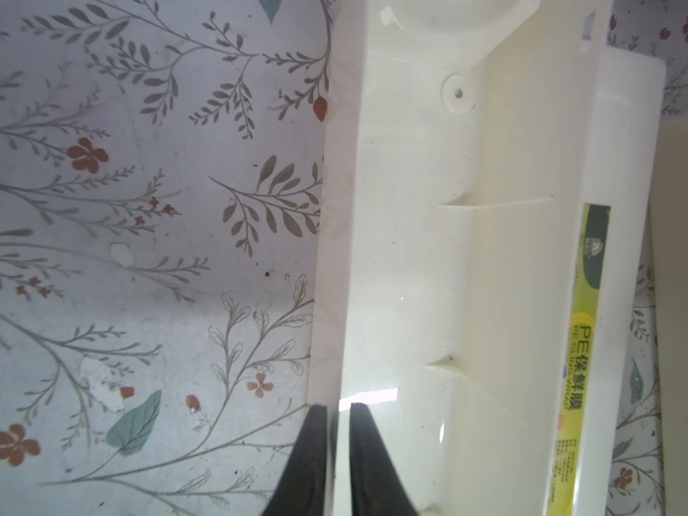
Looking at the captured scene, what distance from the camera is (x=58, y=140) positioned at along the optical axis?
4.97 inches

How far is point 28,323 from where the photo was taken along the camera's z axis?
0.13 m

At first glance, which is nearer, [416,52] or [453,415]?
[416,52]

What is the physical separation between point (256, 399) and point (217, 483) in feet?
0.14

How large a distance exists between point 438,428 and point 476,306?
0.07 meters

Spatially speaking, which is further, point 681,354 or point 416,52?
point 681,354

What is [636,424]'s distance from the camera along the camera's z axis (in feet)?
0.64

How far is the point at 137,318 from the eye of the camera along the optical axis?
13.8 cm

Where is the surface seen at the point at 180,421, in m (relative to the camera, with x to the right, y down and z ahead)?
(-0.082, 0.077, 0.146)

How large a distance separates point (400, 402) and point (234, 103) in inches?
6.66

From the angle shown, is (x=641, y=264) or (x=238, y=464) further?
(x=641, y=264)

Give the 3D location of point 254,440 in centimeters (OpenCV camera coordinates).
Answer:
(-4.8, 9.2, 15.7)

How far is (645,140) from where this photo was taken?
0.496 feet

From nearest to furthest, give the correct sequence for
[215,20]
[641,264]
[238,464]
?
[215,20], [238,464], [641,264]

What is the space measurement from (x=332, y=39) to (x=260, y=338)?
14.9cm

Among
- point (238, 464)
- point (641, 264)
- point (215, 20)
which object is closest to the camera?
point (215, 20)

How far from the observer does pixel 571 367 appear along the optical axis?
0.14 metres

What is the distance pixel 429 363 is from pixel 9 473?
0.20 m

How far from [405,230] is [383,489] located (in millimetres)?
113

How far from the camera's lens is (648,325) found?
0.611 feet

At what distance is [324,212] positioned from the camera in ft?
0.49

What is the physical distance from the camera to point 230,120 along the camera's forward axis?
141 millimetres

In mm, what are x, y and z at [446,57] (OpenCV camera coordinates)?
(52, -95, 146)
